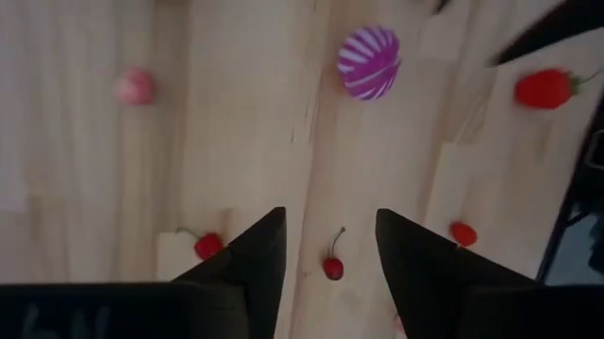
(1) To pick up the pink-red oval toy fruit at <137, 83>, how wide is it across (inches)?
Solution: 1.1 inches
